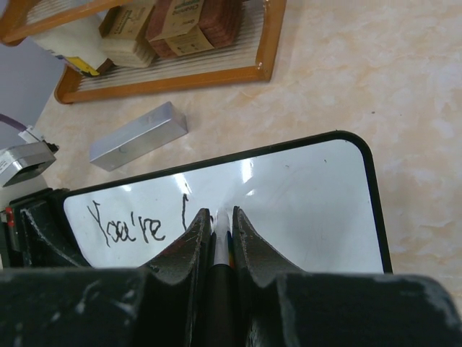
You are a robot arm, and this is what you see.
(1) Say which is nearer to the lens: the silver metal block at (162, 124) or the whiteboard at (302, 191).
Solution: That's the whiteboard.
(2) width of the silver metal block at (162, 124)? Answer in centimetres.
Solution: Close to 5.5 centimetres.
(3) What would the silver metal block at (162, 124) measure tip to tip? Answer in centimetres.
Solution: It comes to about 17.2 centimetres.
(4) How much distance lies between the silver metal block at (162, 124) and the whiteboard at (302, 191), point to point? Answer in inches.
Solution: Somewhere around 11.2 inches.
